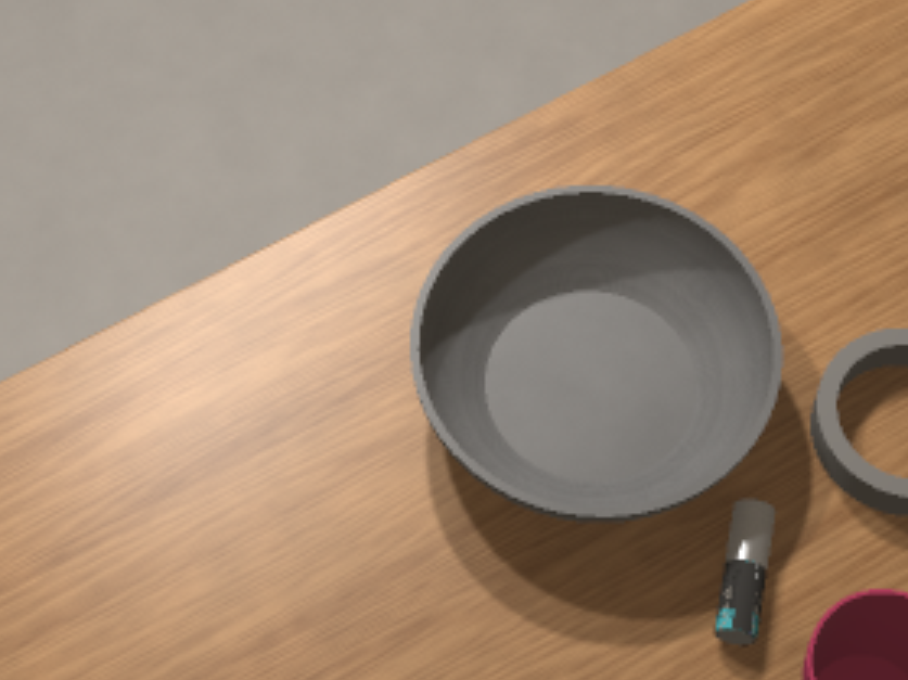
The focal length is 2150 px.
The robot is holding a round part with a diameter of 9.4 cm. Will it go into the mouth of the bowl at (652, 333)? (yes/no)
Yes
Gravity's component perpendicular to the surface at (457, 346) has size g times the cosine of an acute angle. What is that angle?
About 43°
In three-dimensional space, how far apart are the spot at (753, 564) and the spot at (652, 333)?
About 14.4 cm
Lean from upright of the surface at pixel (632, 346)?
About 90°
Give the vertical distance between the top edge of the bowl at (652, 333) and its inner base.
About 4.7 cm
